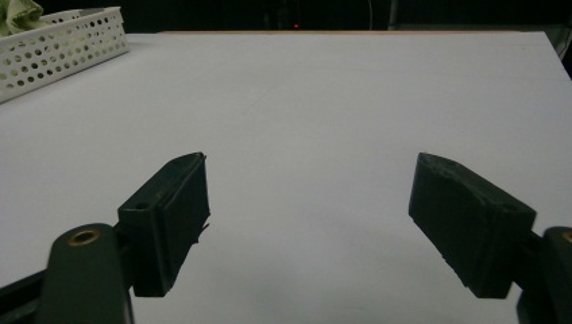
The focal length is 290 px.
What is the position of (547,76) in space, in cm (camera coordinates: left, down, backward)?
(-26.0, -8.5, -28.9)

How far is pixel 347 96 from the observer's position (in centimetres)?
30.0

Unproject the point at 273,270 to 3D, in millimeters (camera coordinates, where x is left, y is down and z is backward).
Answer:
(6, 56, -152)

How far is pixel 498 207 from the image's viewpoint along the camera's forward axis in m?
0.064

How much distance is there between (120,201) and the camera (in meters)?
0.207

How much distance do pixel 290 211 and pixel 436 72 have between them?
25.3cm

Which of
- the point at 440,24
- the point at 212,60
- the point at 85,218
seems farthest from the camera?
the point at 440,24

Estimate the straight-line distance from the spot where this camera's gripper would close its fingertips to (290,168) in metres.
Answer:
0.105

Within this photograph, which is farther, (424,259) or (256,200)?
(256,200)

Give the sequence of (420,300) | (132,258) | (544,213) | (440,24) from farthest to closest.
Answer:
(440,24) > (544,213) > (420,300) > (132,258)

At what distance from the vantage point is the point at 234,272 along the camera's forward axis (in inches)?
6.06

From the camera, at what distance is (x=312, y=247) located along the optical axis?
0.161 meters

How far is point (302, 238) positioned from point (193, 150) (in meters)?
0.133

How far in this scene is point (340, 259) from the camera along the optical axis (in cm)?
15.3

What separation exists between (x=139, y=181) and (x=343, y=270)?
16.5 cm

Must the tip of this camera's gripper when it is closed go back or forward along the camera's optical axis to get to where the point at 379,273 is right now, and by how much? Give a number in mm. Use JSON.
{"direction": "forward", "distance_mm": 32}

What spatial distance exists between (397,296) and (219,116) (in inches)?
8.90

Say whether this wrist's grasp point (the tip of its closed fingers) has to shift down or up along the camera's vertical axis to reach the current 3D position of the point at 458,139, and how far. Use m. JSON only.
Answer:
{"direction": "up", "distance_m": 0.023}

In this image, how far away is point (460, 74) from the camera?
31.3 cm

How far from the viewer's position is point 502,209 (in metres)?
0.063

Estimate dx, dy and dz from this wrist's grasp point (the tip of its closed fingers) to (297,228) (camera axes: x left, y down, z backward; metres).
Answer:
(0.002, 0.033, -0.059)

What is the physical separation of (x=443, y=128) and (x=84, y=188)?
28.8 centimetres

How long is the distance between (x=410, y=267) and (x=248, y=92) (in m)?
0.254

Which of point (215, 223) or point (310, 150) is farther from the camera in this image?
point (310, 150)

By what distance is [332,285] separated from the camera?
0.467 feet

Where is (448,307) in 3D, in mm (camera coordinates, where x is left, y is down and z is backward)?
(-72, 64, -129)

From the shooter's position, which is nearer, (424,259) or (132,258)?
(132,258)
